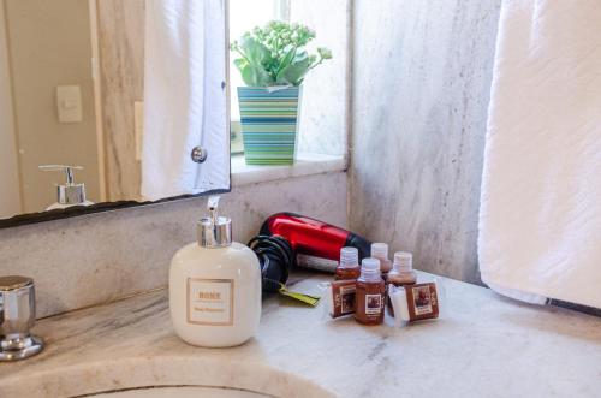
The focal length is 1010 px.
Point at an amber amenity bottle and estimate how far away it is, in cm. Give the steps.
Pixel: (369, 293)
Edges: (369, 324), (370, 257)
Size in pixels = √((370 - 369)² + (324 - 257)²) = 67 px
True size ≈ 7.9 cm
Distance = focal length · true size / size in pixels = 1010 · 7.9 / 67 = 119.1 cm
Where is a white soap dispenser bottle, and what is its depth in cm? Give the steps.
Pixel: (215, 286)
Edges: (214, 196), (215, 346)
Size in pixels = √((215 - 214)² + (346 - 196)²) = 150 px
True size ≈ 16.9 cm
Distance = focal length · true size / size in pixels = 1010 · 16.9 / 150 = 113.8 cm
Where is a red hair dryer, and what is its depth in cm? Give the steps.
Pixel: (301, 247)
Edges: (255, 251), (370, 242)
Size in pixels = √((370 - 255)² + (251 - 242)²) = 115 px
True size ≈ 15.9 cm
Distance = focal length · true size / size in pixels = 1010 · 15.9 / 115 = 139.6 cm
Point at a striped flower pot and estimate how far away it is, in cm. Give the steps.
Pixel: (269, 124)
Edges: (265, 88), (269, 164)
Size in pixels = √((269 - 265)² + (164 - 88)²) = 76 px
True size ≈ 10.9 cm
Distance = focal length · true size / size in pixels = 1010 · 10.9 / 76 = 144.9 cm
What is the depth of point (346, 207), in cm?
156.1
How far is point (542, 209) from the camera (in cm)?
124.1
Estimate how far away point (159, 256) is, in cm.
131.6
